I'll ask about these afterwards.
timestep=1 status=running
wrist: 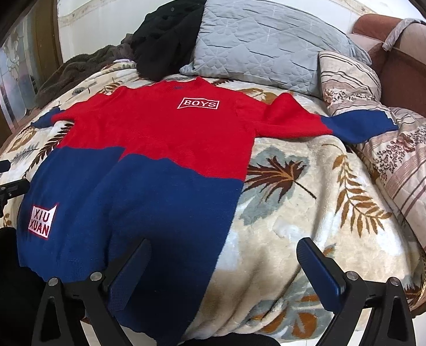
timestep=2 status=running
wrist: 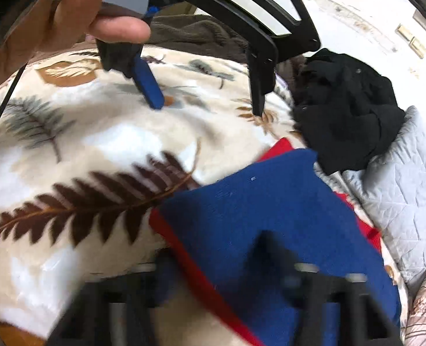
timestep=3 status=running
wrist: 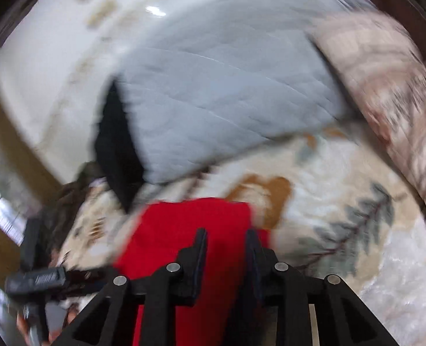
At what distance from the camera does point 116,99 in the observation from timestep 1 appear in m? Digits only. 0.393
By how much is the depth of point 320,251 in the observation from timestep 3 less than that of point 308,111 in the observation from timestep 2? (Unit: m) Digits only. 0.235
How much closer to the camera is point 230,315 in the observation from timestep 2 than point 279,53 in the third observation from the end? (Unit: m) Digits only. 0.361
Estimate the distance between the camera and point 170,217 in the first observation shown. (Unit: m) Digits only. 0.174
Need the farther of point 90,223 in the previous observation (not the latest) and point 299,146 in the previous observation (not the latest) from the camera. point 299,146 in the previous observation (not the latest)
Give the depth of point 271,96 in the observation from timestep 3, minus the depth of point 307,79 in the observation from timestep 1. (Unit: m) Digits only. -0.197
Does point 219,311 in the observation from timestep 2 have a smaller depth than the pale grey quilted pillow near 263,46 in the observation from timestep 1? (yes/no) Yes.
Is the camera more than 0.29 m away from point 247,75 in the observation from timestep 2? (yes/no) Yes.
